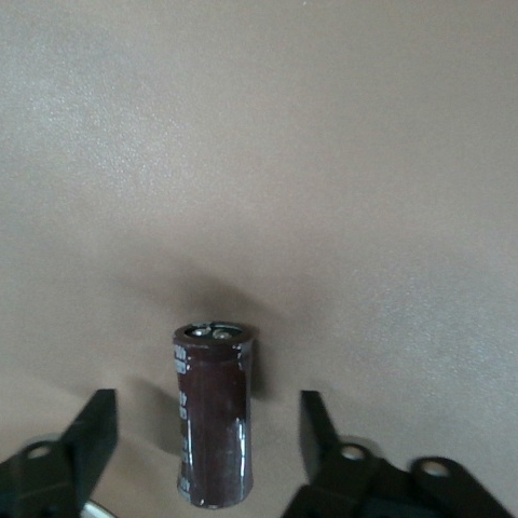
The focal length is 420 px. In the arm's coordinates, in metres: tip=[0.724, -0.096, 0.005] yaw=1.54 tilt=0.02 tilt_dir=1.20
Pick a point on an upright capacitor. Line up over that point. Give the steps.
Upright capacitor: at (214, 426)
Going straight down, the gripper lands at: (207, 421)
Error right in the image ≈ 0.004 m
Error up in the image ≈ 0.008 m
Image right, in the arm's axes = (cos(yaw), sin(yaw)) = (cos(1.54), sin(1.54)) = (0.031, 1.000)
Image up, in the arm's axes = (-sin(yaw), cos(yaw)) = (-1.000, 0.031)
Move = error right × image right + error up × image up = 0.004 × (0.031, 1.000) + 0.008 × (-1.000, 0.031) = (-0.008, 0.004) m
New position = tip + move = (0.724, -0.096) + (-0.008, 0.004) = (0.716, -0.092) m
Distance to move = √((-0.008)² + 0.004²) = 0.009 m
Already lined up (within 0.02 m)? 0.009 < 0.02, so yes
